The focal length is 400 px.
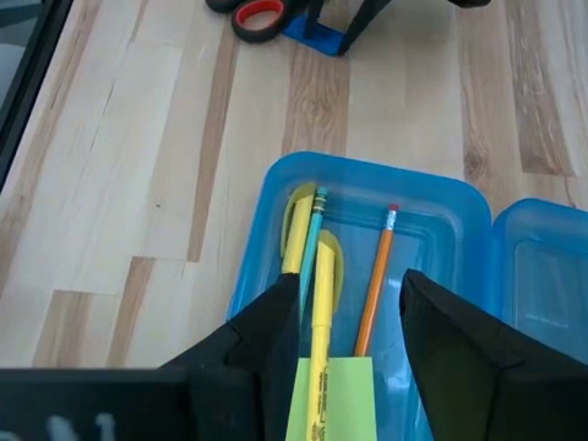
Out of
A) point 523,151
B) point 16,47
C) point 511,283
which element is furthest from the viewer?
point 16,47

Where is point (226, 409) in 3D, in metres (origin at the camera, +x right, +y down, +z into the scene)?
(-0.008, 0.022, 0.046)

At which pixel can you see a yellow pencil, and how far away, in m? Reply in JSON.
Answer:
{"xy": [322, 294], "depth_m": 0.239}

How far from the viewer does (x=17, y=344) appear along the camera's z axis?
0.802 feet

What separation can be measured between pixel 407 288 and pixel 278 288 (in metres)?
0.031

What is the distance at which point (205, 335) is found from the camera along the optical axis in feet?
0.808

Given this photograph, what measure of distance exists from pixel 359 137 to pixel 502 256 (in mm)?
129

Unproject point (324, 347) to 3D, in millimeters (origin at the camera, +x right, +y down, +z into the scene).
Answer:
(17, 72, 225)

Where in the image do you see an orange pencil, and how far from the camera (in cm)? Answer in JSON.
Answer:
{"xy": [375, 282], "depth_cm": 25.3}

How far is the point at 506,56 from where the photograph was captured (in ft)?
1.055

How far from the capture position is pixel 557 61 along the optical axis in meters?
0.320

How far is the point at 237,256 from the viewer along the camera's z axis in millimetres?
263

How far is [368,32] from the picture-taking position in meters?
0.329

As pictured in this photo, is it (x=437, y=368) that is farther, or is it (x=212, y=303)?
(x=212, y=303)

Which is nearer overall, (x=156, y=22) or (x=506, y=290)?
(x=506, y=290)

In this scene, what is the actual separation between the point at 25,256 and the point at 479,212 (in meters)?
0.292

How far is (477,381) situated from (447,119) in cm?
27.4

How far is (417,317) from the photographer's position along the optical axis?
8.9 centimetres

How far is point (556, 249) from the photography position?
263 millimetres
